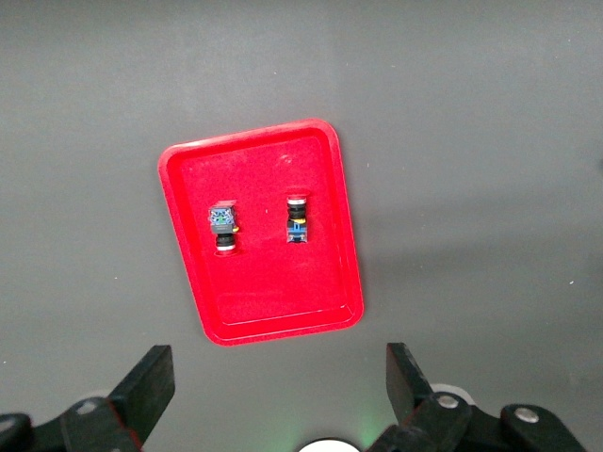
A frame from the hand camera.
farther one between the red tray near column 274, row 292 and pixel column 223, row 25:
red tray near column 274, row 292
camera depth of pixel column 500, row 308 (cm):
61.3
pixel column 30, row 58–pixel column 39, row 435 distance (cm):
60.5
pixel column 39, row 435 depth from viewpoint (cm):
10.1
